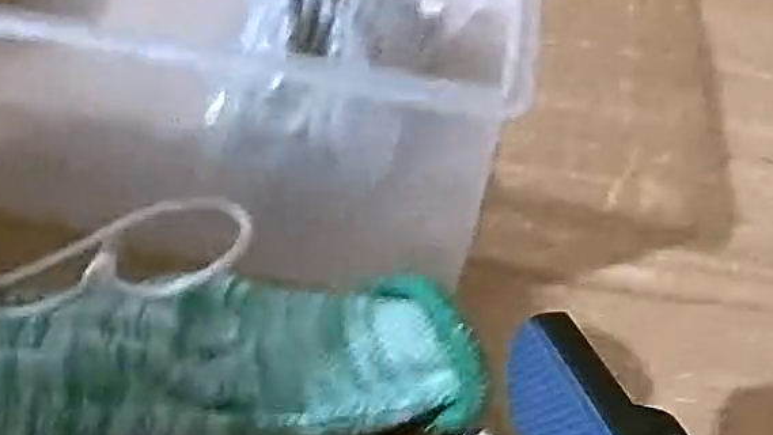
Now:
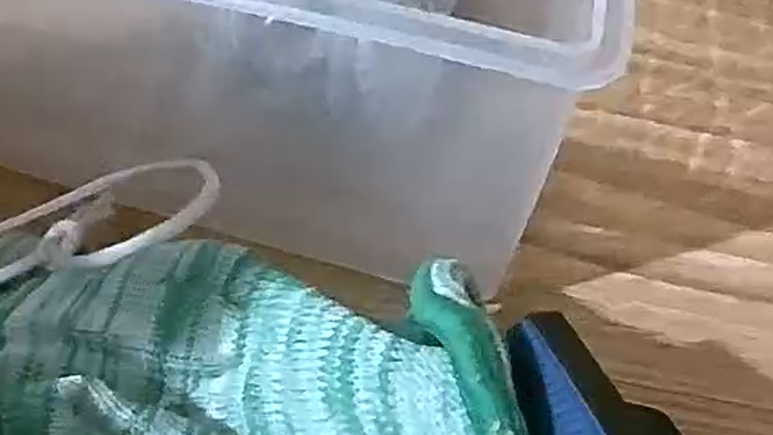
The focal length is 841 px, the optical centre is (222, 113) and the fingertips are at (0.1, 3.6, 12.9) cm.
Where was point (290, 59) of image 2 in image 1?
[282, 118]
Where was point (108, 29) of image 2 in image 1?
[138, 100]
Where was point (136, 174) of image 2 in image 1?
[150, 224]
